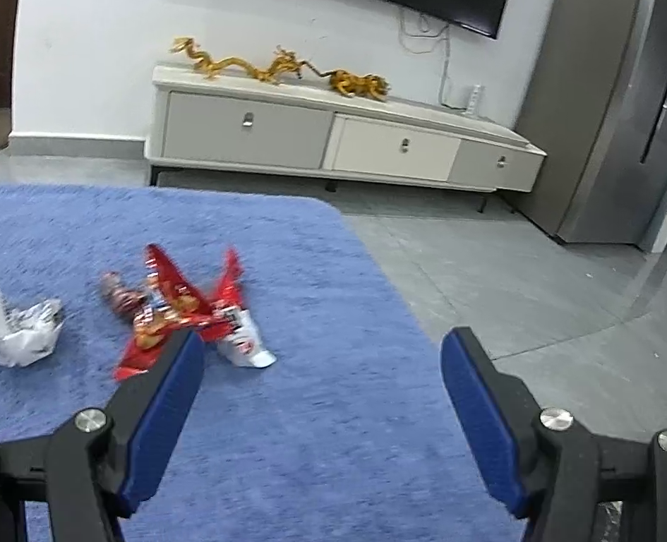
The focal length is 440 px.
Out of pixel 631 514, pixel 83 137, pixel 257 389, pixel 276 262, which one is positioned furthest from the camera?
pixel 83 137

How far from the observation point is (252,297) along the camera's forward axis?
0.382 meters

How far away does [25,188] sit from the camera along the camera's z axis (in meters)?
0.411

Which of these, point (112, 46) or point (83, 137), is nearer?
point (112, 46)

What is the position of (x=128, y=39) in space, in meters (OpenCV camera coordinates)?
(-0.749, -0.822, 1.282)

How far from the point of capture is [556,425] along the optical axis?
75 mm

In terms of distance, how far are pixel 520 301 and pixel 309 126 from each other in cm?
97.4

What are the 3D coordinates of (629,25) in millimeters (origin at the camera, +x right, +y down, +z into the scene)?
(1372, -1057, 1386)

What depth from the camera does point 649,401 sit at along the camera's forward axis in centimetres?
110.0

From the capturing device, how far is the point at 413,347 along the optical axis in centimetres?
37.7

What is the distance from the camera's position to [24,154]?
1.365 m

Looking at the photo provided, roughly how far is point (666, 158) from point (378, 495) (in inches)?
103.95

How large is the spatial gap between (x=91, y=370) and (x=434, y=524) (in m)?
0.252

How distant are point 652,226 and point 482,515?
9.203 ft

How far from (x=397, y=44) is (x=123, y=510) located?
6.291ft

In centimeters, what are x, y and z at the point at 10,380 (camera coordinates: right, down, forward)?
(-22.1, 8.4, 23.3)

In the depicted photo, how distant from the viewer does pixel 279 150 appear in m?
1.481

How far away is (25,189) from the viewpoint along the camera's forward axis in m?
0.411

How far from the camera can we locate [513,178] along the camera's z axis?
1987 mm

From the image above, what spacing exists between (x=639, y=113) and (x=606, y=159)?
1.011ft

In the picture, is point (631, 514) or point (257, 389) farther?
point (257, 389)

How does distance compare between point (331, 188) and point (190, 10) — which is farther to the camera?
point (331, 188)

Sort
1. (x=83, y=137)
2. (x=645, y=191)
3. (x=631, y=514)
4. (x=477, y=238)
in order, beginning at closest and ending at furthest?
(x=631, y=514) < (x=83, y=137) < (x=477, y=238) < (x=645, y=191)
